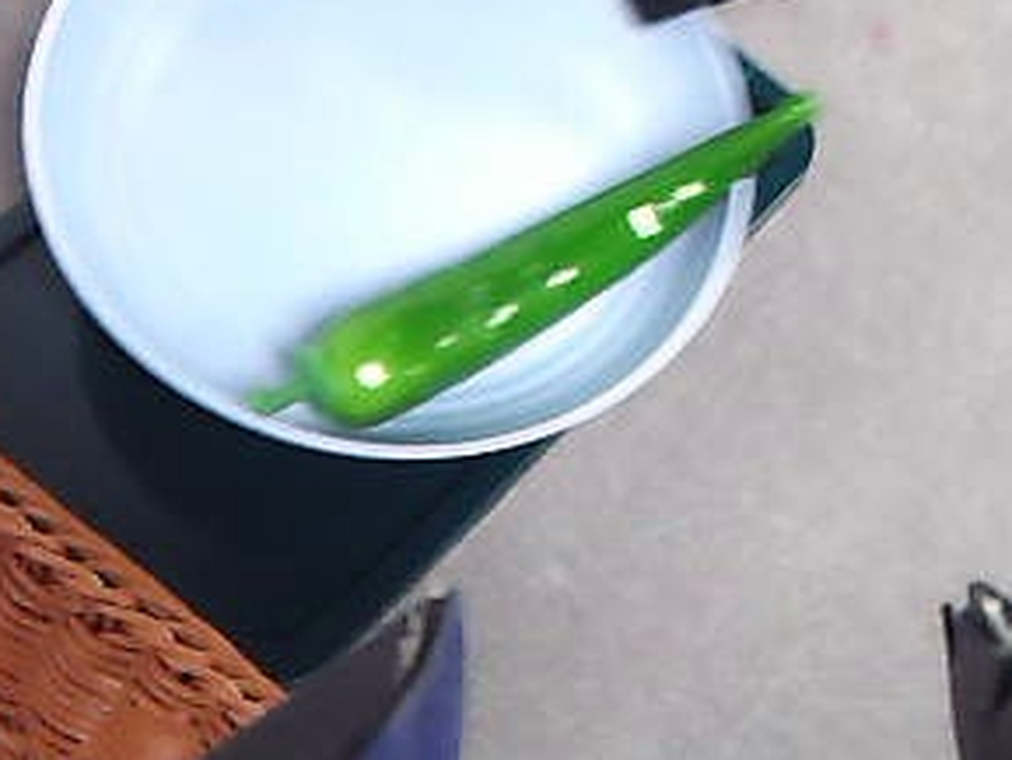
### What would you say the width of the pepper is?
approximately 29 mm

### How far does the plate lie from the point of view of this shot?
approximately 515 mm

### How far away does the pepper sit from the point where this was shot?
approximately 468 mm

